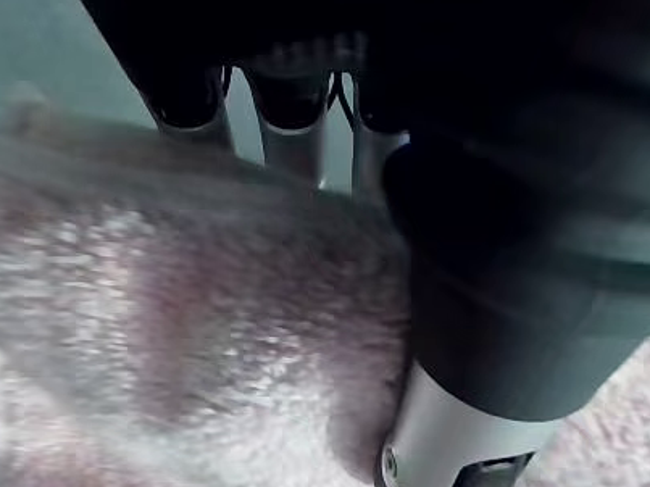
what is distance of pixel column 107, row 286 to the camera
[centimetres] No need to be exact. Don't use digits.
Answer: Nine centimetres
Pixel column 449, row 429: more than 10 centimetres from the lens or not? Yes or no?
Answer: No
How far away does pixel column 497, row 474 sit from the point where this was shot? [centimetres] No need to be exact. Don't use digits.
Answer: Seven centimetres
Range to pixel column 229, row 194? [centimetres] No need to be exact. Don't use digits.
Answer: Nine centimetres
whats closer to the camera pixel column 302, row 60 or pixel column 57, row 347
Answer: Pixel column 302, row 60
